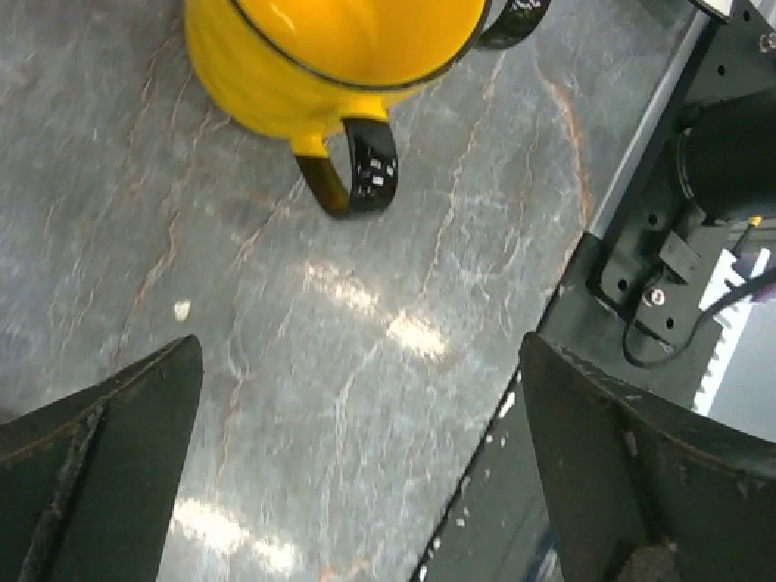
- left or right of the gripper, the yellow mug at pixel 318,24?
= left
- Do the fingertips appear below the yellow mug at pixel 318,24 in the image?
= yes
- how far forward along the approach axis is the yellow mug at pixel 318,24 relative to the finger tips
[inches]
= 5.9
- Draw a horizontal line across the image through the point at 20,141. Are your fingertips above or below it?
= below
